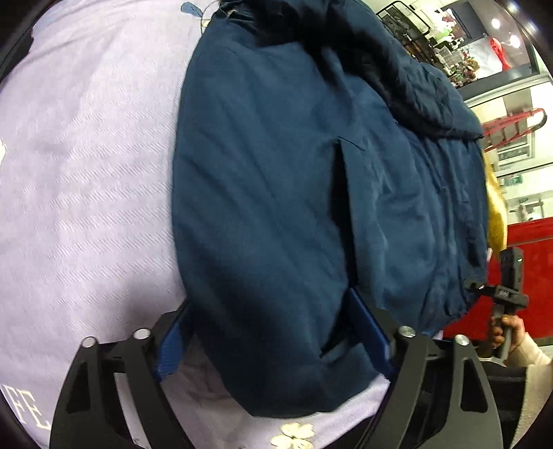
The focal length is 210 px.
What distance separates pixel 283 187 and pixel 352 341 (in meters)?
0.090

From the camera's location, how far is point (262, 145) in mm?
109

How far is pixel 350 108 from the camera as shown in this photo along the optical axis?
0.144 meters

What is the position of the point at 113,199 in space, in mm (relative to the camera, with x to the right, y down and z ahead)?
(-92, -19, 94)

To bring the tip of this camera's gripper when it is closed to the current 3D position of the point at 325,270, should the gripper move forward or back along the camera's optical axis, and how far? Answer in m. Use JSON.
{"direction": "back", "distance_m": 0.023}

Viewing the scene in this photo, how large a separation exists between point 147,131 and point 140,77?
0.056m

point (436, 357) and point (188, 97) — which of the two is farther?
point (188, 97)

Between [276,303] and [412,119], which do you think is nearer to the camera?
[276,303]

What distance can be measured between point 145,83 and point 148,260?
12.7 centimetres

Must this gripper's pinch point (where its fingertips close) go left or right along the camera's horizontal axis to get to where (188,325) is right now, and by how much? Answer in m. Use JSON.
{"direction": "left", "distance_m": 0.041}

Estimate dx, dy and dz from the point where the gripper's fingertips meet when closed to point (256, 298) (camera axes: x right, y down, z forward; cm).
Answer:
(-0.8, -0.7, -4.4)

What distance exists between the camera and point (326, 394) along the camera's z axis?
88 millimetres

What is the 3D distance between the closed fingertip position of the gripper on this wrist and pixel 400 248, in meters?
0.111

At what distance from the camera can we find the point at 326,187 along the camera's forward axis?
12.1 centimetres

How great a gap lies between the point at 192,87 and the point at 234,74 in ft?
0.089

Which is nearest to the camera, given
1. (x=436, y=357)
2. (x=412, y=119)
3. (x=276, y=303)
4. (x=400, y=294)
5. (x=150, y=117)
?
(x=436, y=357)

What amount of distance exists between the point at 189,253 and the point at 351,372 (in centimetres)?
10.7

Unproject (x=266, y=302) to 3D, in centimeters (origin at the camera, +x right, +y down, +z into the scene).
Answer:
(-0.4, 2.9, 8.7)

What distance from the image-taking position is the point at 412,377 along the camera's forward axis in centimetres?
4.3

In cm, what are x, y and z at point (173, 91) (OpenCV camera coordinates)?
(-7.4, -10.2, 11.6)

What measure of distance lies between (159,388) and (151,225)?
8.6 cm

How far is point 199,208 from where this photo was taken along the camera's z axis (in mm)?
95

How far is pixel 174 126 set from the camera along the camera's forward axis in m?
0.115

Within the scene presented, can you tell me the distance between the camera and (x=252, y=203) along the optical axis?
100 mm

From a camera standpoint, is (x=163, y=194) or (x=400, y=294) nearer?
(x=163, y=194)

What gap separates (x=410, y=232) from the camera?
0.166 meters

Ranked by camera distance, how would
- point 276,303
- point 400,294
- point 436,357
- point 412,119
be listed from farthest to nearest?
point 412,119, point 400,294, point 276,303, point 436,357
